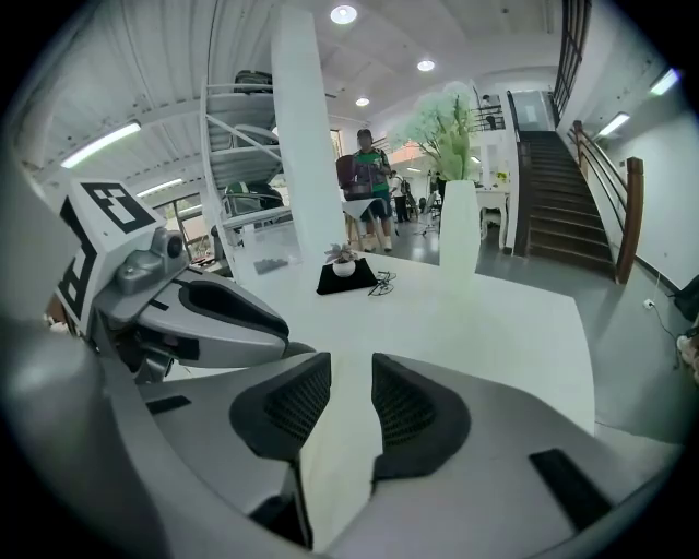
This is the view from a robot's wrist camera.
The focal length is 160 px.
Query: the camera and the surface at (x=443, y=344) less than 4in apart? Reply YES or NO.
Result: NO
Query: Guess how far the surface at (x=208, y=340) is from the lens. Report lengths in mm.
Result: 76mm
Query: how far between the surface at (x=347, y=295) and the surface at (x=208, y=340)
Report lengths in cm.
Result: 29.3cm
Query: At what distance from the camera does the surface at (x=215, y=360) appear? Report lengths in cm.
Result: 8.3cm
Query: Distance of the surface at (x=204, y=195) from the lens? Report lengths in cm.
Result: 370.5cm
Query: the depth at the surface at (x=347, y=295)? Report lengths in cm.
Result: 35.9cm
